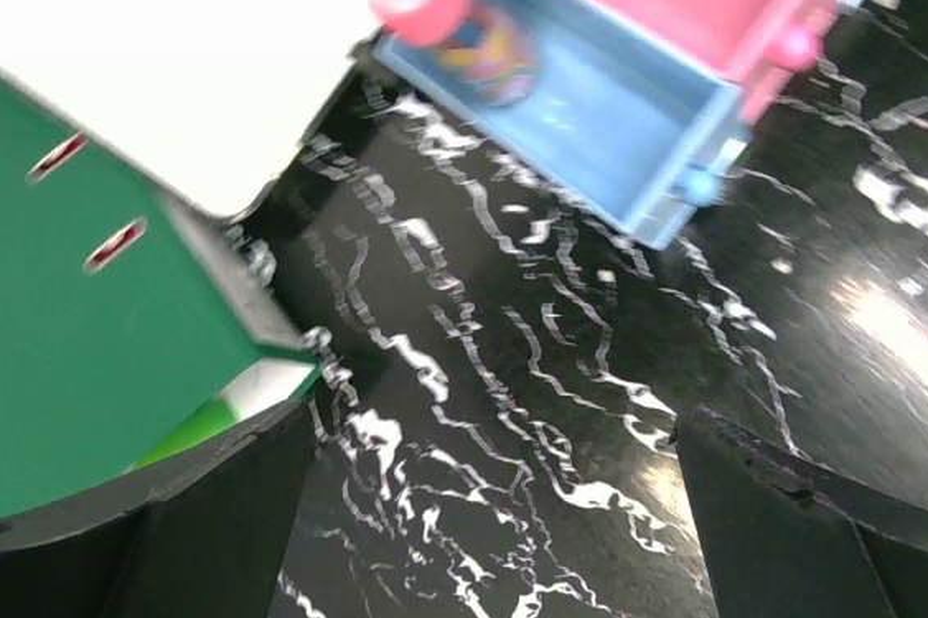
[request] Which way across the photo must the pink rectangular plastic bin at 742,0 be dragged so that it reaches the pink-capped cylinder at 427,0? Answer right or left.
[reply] left
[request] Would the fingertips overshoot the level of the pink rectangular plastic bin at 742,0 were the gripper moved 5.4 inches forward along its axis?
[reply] nope
